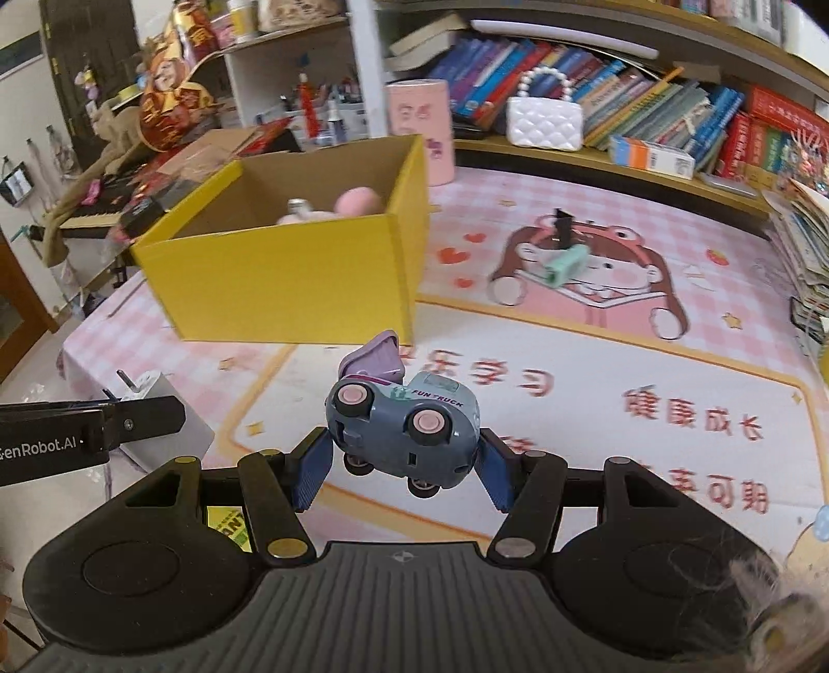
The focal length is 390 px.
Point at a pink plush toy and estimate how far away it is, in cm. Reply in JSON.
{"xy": [358, 201], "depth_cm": 35.4}
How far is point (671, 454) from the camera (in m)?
0.217
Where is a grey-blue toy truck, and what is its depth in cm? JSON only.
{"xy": [402, 422], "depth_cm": 11.8}
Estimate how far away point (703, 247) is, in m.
0.396
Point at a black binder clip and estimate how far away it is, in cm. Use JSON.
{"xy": [562, 225], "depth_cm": 38.4}
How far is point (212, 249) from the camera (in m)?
0.269
